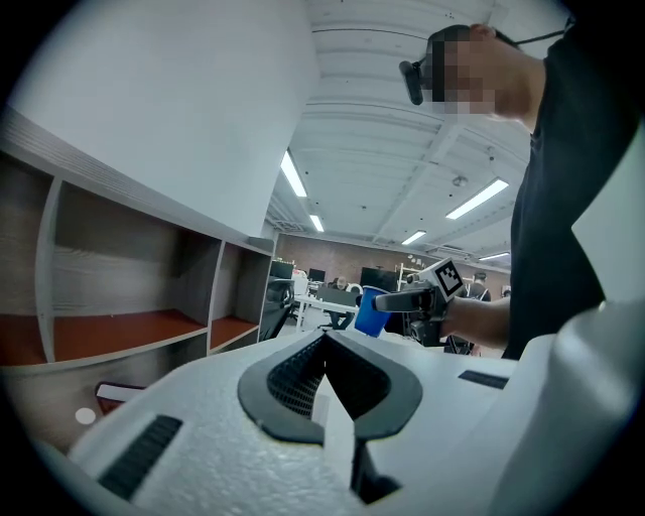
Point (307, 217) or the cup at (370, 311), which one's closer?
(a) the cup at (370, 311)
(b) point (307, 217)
(a) the cup at (370, 311)
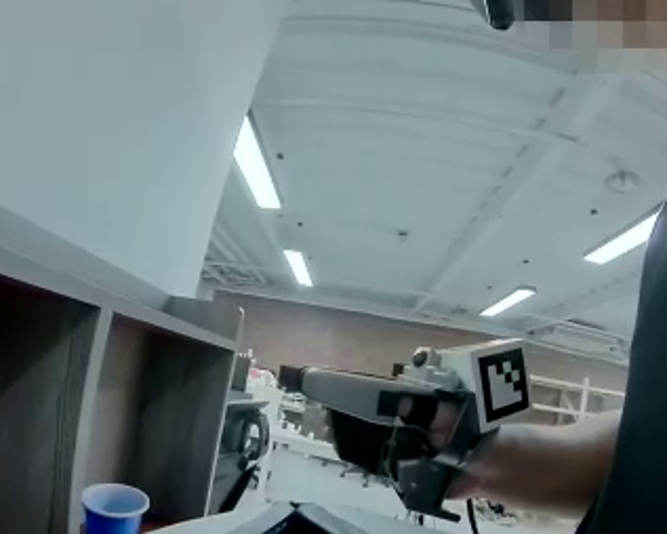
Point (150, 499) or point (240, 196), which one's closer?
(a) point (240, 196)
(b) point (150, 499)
(b) point (150, 499)
